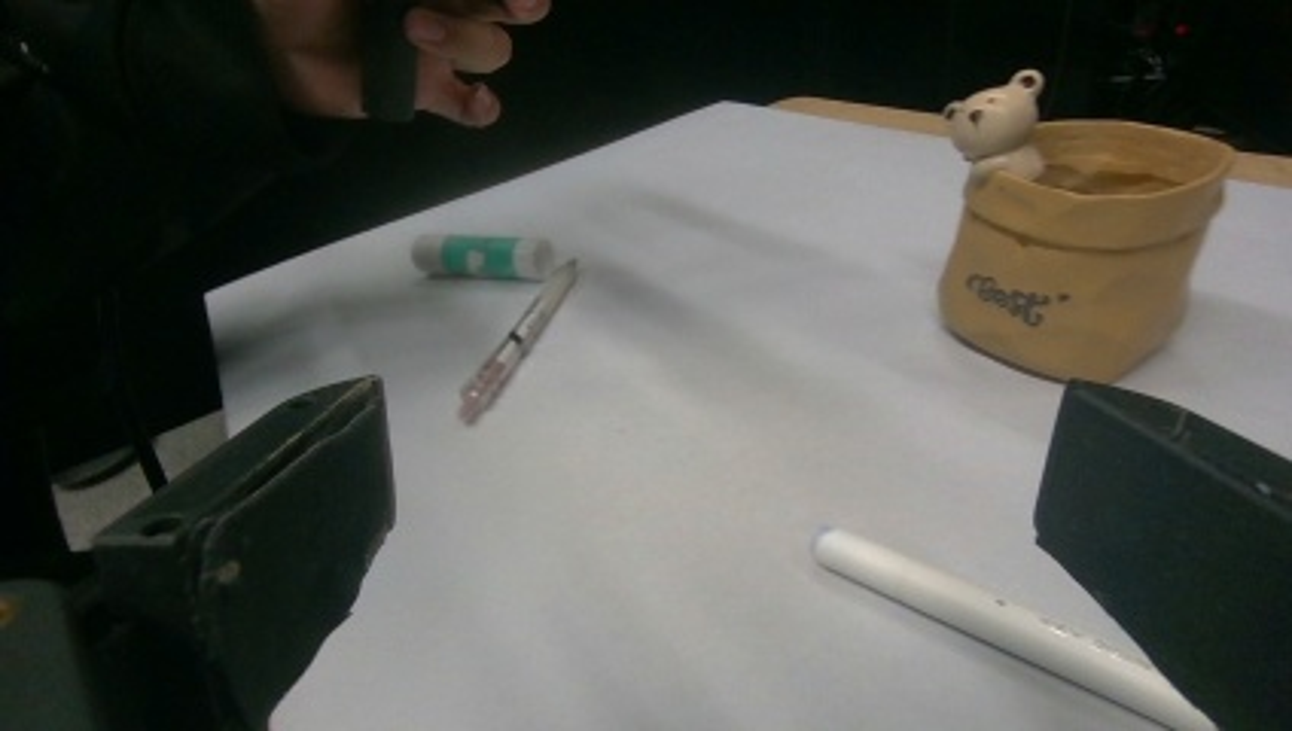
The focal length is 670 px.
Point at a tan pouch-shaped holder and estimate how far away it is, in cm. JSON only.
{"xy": [1080, 242], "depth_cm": 21.7}
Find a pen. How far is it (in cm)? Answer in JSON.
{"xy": [482, 388], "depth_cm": 31.6}
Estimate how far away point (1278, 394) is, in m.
0.23
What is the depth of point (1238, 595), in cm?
6.0
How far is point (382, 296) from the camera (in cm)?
43.0
